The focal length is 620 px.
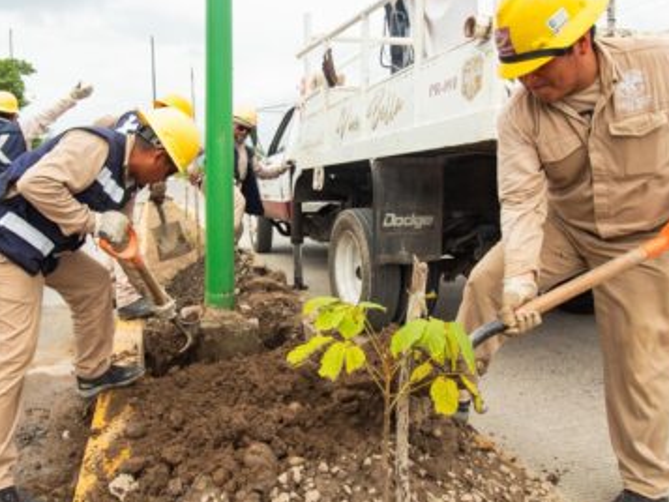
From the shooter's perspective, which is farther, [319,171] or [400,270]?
[319,171]

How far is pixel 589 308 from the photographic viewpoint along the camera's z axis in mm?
5402

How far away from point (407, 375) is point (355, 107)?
3459 mm

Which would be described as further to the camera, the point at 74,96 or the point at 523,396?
the point at 74,96

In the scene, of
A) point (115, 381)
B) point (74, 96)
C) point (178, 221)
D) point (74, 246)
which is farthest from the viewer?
point (178, 221)

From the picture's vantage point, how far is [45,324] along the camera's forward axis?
524 cm

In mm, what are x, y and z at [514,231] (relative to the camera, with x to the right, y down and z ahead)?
(649, -74, 2310)

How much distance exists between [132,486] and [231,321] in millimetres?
1293

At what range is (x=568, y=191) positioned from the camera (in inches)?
96.5

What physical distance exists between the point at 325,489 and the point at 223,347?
54.6 inches

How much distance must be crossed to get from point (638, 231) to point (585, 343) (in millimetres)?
2567

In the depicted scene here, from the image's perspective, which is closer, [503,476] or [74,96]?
[503,476]

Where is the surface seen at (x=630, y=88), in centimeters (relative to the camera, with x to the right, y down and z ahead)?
(101, -56, 220)

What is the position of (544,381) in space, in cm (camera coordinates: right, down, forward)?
(126, 79, 391)

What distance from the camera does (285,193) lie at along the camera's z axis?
7216mm

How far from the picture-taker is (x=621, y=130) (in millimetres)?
2198

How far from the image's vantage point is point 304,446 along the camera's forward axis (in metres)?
2.32

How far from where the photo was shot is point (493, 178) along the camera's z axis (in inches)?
180

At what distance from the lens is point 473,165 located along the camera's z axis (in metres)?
4.63

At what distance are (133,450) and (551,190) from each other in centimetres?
194

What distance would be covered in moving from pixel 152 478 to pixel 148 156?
130 centimetres

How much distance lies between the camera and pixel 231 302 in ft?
12.4

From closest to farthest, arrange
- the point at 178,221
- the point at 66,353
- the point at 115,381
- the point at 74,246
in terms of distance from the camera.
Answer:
the point at 74,246
the point at 115,381
the point at 66,353
the point at 178,221
